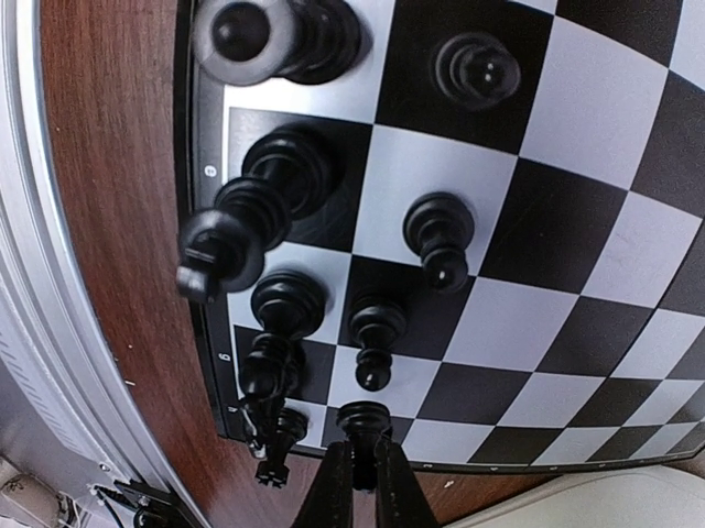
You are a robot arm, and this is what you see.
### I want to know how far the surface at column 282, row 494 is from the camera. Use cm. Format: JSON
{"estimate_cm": 21.2}

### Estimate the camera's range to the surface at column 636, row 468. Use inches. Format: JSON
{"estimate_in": 5.8}

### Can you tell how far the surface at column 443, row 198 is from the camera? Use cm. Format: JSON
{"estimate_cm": 7.7}

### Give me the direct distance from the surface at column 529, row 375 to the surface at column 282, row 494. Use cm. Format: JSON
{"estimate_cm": 18.9}

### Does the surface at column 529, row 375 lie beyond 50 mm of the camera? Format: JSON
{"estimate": true}

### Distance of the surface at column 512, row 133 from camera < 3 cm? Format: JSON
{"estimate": false}

